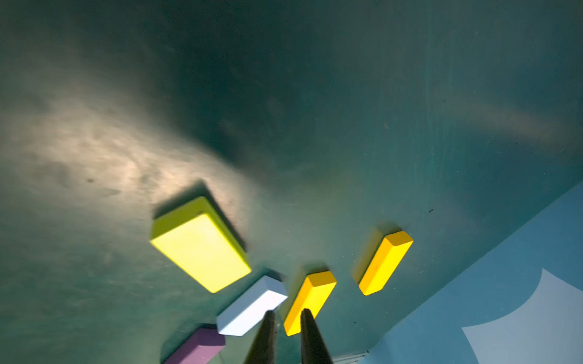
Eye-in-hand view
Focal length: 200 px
Q1. I'm aiming for the light blue block near (252, 307): left or right from here? Answer in a sentence.
A1. I'm going with left.

Q2. At what distance from the camera does the orange-yellow block near (310, 301) appear (m)? Tell me briefly.
A2. Roughly 0.208m from the viewpoint.

Q3. Which side would I find the orange-yellow block near (310, 301) on relative to my fingers, left or right? Tell me briefly.
A3. Hmm, right.

Q4. Along the gripper's pointing direction, would the light blue block near (252, 307) lie beyond a 0.098m advance?
A4. no

